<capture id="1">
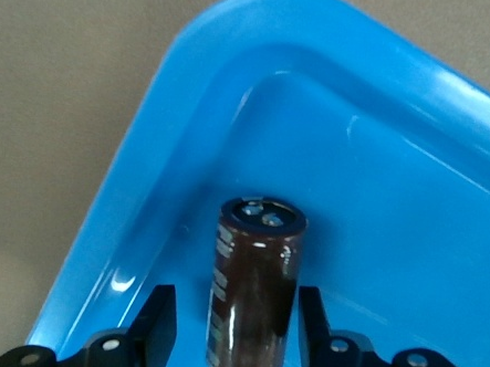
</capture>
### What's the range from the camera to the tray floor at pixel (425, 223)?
0.151 m

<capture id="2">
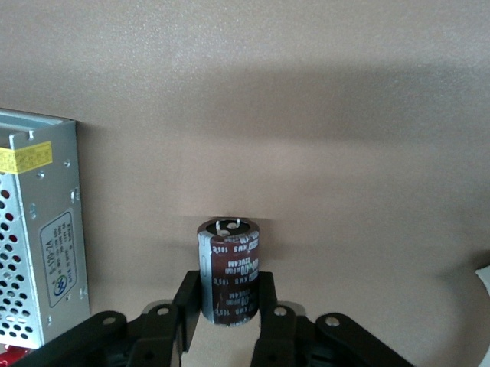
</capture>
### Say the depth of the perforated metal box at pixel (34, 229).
0.132 m

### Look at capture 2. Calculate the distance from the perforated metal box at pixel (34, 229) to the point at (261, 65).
0.125 m

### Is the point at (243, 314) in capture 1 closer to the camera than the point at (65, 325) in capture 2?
yes

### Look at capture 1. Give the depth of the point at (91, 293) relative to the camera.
0.149 m

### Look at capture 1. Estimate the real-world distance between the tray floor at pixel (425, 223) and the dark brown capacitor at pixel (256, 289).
0.065 m

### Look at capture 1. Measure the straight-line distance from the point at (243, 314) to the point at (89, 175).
0.081 m

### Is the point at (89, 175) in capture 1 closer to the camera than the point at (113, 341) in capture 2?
no

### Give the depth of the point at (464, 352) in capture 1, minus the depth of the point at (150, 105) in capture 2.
0.025 m

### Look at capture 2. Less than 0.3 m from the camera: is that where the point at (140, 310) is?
yes

